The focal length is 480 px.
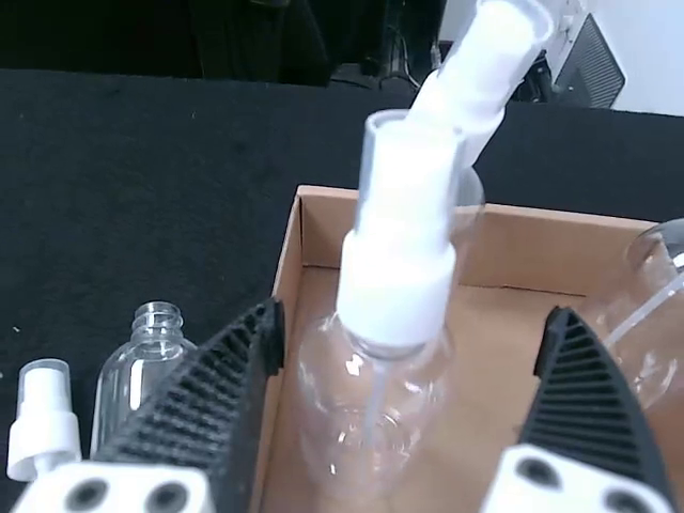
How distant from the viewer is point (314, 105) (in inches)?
12.71

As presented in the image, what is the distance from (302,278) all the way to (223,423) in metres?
0.15

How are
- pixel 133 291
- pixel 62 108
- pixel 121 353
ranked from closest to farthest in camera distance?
pixel 121 353 → pixel 133 291 → pixel 62 108

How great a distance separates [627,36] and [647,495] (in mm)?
1313

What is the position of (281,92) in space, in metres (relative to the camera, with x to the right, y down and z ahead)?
(-0.037, -0.108, 0.331)

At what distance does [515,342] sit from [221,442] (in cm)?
17.6

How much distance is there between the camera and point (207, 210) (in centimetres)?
26.8

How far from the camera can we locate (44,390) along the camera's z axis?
0.618 ft

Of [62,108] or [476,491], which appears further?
[62,108]

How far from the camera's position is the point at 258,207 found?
0.882 ft

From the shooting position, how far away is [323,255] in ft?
0.77

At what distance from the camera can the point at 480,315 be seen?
23.4cm

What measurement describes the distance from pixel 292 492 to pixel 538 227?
14.6 centimetres

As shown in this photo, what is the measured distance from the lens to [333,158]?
292mm

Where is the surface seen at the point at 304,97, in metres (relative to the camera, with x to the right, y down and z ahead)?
(-0.022, -0.103, 0.328)

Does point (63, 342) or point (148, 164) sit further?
point (148, 164)

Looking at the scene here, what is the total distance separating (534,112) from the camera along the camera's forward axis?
32.8 centimetres

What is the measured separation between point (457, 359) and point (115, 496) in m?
0.18

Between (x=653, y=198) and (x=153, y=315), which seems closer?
(x=153, y=315)

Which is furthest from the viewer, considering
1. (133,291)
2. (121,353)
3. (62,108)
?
(62,108)

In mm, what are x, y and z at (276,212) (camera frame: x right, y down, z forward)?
(-33, -21, 267)

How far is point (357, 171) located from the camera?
287 mm

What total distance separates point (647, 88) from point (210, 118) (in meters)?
1.06
